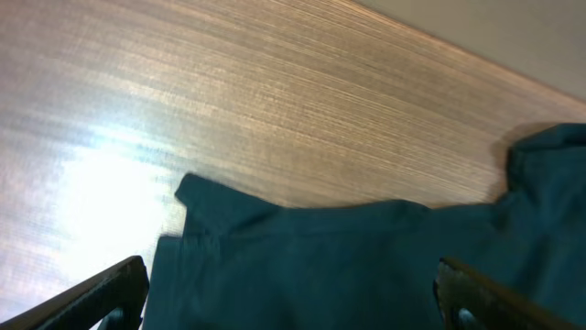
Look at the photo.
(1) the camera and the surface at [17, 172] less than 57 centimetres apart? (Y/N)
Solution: Y
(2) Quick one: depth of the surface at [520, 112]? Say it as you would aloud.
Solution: thirty-five centimetres
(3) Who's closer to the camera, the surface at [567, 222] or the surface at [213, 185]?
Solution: the surface at [213, 185]
